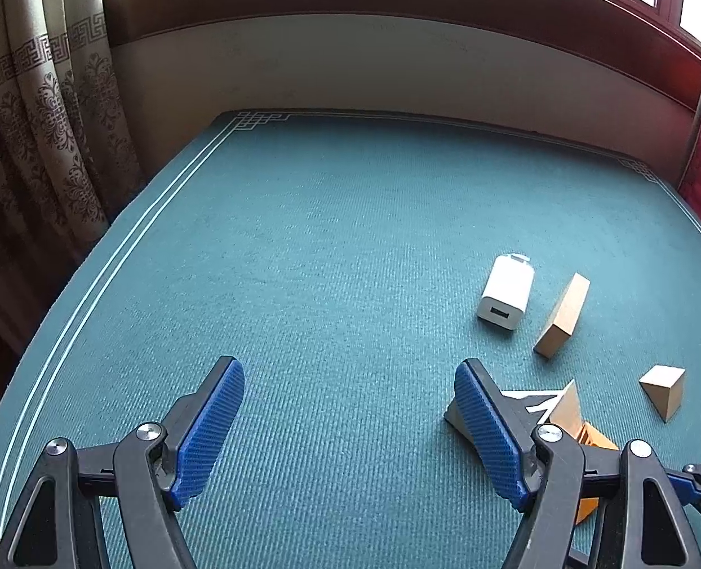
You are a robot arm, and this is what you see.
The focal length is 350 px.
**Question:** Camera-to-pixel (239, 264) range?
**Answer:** Roughly 0.242 metres from the viewpoint.

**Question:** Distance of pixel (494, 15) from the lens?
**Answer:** Around 0.340 metres.

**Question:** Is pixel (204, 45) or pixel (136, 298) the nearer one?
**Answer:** That would be pixel (136, 298).

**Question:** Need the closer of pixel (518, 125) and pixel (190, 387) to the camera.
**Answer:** Pixel (190, 387) is in front.

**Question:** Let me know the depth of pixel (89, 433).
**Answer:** Roughly 0.143 metres.

